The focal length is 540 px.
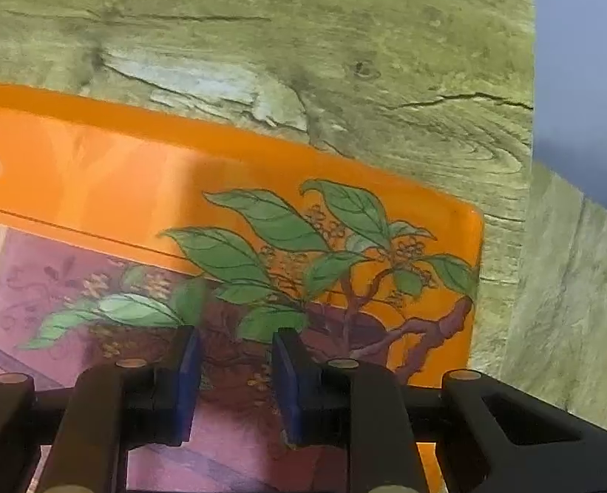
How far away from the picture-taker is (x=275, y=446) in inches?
6.45

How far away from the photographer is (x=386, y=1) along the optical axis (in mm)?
265

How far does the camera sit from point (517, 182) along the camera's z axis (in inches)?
10.07

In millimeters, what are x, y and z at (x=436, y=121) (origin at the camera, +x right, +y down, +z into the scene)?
(65, -58, 255)

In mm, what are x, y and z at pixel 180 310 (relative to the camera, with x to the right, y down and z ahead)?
(-38, 20, 169)

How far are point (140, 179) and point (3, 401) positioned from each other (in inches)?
4.29

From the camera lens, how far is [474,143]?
25.6 cm

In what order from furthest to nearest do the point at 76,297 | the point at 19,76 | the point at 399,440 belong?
the point at 19,76 > the point at 76,297 > the point at 399,440

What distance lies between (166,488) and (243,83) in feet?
0.58

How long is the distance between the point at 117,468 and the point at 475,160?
228 mm

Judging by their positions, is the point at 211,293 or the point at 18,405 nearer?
the point at 18,405

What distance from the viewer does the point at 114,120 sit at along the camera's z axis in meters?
0.18

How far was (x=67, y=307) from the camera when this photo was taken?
0.17 m

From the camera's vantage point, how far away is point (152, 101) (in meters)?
0.24

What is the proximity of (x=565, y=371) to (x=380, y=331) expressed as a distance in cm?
50.5

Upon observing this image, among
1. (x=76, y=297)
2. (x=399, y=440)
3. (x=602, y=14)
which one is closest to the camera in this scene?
(x=399, y=440)

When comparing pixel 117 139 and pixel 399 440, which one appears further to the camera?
pixel 117 139

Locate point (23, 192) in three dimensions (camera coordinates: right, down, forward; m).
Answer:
(-0.094, -0.017, 0.168)

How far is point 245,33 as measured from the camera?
0.25 m

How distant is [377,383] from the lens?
92mm

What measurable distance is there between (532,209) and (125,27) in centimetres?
51.1

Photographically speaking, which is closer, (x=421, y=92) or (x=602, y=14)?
(x=421, y=92)

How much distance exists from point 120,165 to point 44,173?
0.03 m
